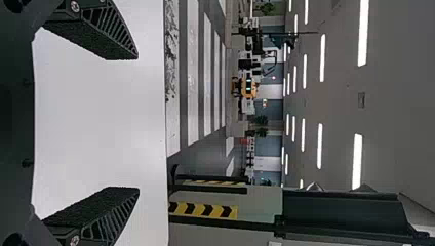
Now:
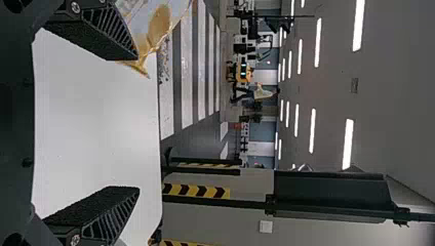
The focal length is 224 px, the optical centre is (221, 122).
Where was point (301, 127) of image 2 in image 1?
[307, 142]
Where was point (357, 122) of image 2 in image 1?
[366, 138]
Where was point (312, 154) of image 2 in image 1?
[320, 169]
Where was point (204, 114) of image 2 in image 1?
[210, 130]
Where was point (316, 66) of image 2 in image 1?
[321, 80]
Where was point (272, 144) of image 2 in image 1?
[278, 158]
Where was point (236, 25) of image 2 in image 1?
[241, 41]
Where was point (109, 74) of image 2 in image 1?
[117, 103]
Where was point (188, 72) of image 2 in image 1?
[194, 88]
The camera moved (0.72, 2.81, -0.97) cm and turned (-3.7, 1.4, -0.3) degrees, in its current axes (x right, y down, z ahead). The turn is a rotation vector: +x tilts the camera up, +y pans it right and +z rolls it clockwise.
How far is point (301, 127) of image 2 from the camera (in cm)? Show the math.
In image 1: (307, 142)
Lens distortion: small
Without the rotation = (307, 142) rotated by (3.7, -1.4, 0.3) degrees = (300, 128)
Parallax in x = 300 − 301 = -1 px, too small to triangulate
Estimated depth ≈ 774.7 cm
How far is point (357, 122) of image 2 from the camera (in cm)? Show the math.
In image 1: (366, 138)
Lens distortion: small
Without the rotation = (366, 138) rotated by (3.7, -1.4, 0.3) degrees = (358, 124)
Parallax in y = 124 − 122 = 2 px, too small to triangulate
Estimated depth ≈ 358.9 cm
